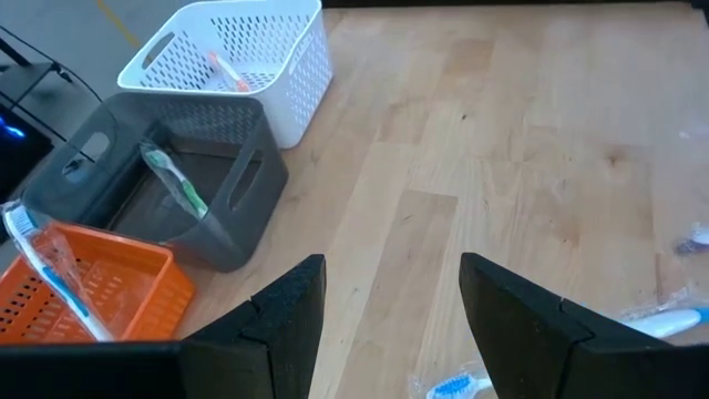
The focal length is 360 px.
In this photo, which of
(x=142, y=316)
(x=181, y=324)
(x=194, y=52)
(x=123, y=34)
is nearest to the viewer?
(x=142, y=316)

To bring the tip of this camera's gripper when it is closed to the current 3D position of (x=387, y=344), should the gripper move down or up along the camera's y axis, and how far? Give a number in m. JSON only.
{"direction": "down", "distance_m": 0.082}

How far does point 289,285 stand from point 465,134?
29.5 centimetres

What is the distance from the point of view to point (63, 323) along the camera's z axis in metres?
0.32

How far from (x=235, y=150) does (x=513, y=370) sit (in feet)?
1.19

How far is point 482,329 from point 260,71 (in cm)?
45.0

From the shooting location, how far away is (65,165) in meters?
0.33

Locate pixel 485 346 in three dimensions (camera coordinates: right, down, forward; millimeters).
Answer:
(32, 36, 89)

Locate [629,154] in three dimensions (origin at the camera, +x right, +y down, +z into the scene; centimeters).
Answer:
(22.3, -4.0, 29.1)

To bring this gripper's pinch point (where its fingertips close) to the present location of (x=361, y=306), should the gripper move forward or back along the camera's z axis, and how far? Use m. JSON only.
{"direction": "forward", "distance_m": 0.164}

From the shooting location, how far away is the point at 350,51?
1.469 ft

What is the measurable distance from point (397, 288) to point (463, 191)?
0.335ft

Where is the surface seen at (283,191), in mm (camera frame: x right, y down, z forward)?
(-73, -11, 352)

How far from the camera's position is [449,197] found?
1.005 ft

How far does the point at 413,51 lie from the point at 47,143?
2445 millimetres

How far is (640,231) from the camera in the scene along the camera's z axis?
0.26 m

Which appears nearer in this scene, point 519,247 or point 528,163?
point 519,247

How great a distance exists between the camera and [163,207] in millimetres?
376

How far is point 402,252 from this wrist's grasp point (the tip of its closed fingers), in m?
0.18

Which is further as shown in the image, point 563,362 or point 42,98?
point 42,98

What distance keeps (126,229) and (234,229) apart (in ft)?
0.55

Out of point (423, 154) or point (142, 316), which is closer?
point (142, 316)

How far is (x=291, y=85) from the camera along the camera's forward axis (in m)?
0.33

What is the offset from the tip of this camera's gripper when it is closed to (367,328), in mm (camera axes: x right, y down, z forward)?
(-3, 73, 154)

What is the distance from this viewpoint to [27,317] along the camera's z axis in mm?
304

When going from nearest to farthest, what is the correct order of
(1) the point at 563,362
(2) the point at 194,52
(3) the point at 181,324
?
1. (1) the point at 563,362
2. (3) the point at 181,324
3. (2) the point at 194,52

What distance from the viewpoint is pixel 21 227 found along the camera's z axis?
11.81 inches
